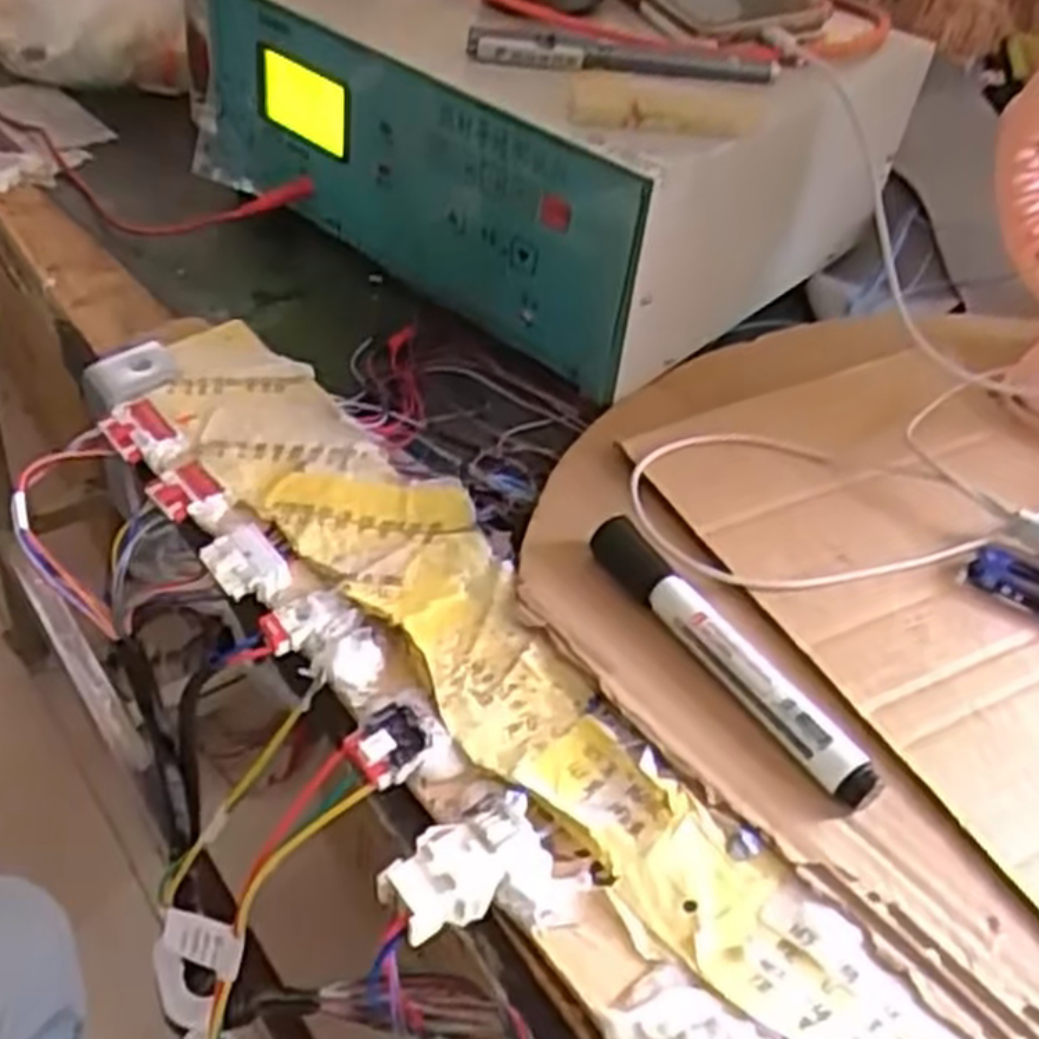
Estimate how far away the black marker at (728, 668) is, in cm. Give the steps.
Edge pixels: (599, 526), (869, 796)
True size across the line of sight ≈ 13.6 cm
Size in pixels = √((869 − 599)² + (796 − 526)²) = 382 px
Focal length ≈ 1080 px
Depth = focal length × true size / size in pixels = 1080 × 13.6 / 382 = 38.5 cm
